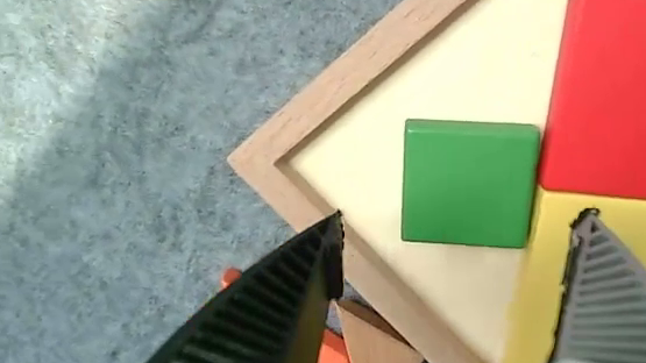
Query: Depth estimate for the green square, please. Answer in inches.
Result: ~5.6 inches
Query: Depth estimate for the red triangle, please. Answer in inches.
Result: ~5.2 inches
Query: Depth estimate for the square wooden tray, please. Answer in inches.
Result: ~5.1 inches
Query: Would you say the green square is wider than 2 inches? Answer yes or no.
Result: No
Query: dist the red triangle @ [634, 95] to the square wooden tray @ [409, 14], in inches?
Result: ~2.4 inches
